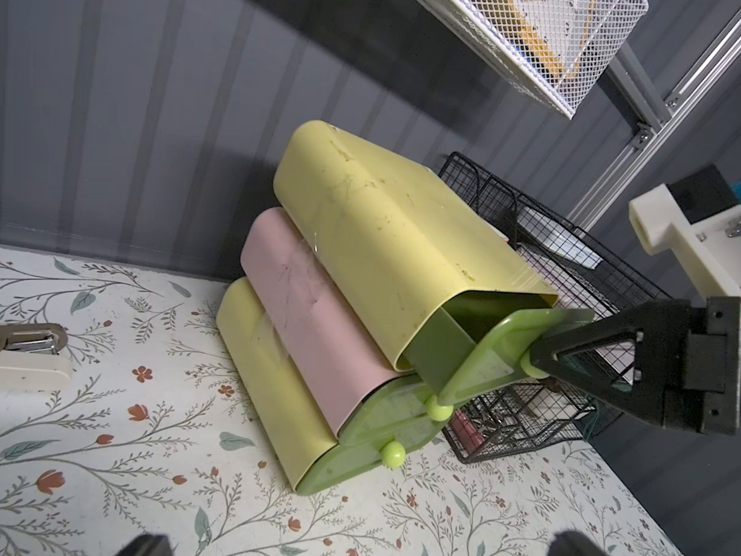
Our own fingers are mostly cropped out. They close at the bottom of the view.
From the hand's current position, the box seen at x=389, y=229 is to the right.
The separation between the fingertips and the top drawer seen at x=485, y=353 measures 0.16m.
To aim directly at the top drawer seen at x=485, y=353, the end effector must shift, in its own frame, down.
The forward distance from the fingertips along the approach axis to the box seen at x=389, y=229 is 0.19m.
